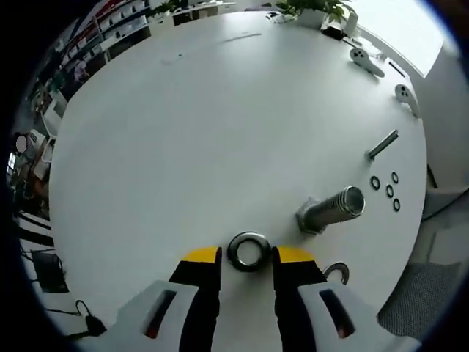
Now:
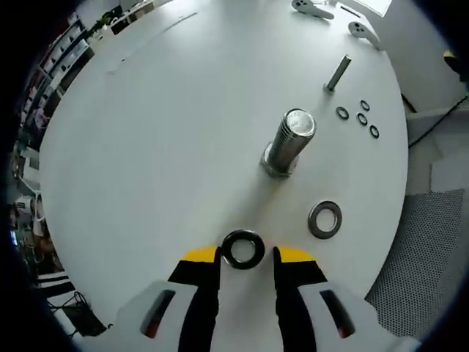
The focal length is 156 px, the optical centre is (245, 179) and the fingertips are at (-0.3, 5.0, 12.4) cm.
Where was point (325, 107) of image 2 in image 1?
[362, 174]
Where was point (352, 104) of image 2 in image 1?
[385, 175]
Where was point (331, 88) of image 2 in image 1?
[372, 156]
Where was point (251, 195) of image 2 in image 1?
[272, 231]
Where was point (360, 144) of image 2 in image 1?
[382, 215]
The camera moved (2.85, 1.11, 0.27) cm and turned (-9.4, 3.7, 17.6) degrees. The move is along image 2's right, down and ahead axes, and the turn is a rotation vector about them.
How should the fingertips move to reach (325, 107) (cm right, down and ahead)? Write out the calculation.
Match in image 1: (362, 174)
Lens distortion: too large to triangulate
Estimated depth ≈ 15.1 cm
Right of the camera ≈ 9.3 cm
Down from the camera ≈ -8.4 cm
Offset = (right, down, depth) − fingertips = (9.3, -8.4, 15.1) − (-0.3, 5.0, 12.4) = (9.6, -13.4, 2.7) cm
If I closed now, would that point be between the fingertips? no
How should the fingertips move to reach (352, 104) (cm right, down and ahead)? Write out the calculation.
Match in image 1: (385, 175)
Lens distortion: too large to triangulate
Estimated depth ≈ 15.3 cm
Right of the camera ≈ 14.3 cm
Down from the camera ≈ -10.0 cm
Offset = (right, down, depth) − fingertips = (14.3, -10.0, 15.3) − (-0.3, 5.0, 12.4) = (14.6, -15.0, 2.9) cm
If I closed now, would that point be between the fingertips? no
